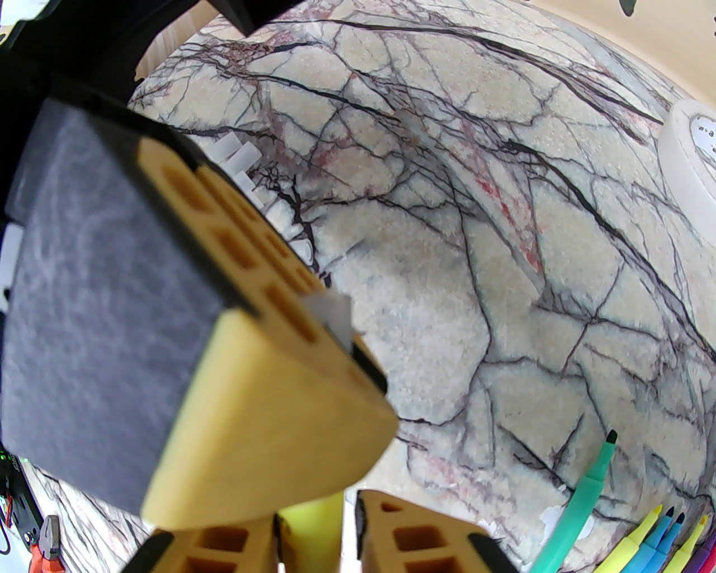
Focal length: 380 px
| lateral correction for the yellow pen at column 310, row 537 (m; use signs: + is right) | -0.005 |
